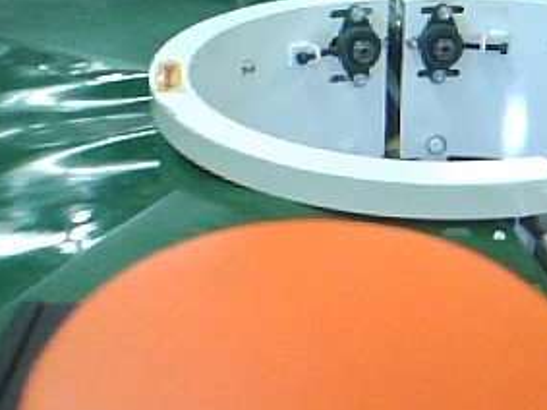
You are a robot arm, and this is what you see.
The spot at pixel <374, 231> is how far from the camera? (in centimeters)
10.4 cm.
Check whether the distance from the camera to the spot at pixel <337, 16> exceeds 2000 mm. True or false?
False.
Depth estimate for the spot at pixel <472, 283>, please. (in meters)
0.096 m.
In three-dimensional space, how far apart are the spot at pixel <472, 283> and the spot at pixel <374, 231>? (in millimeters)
13 mm.
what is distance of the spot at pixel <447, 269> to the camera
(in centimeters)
9.8 cm.
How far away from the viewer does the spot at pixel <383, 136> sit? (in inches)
49.2 in.
